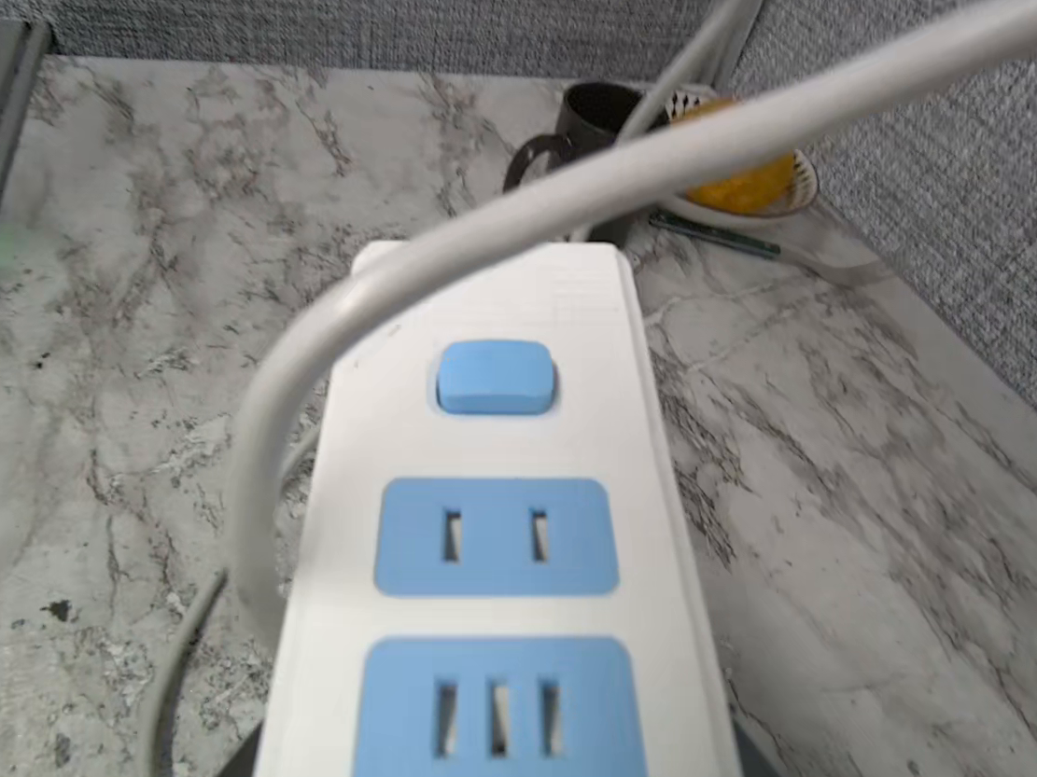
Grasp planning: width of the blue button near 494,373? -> 1.2 centimeters
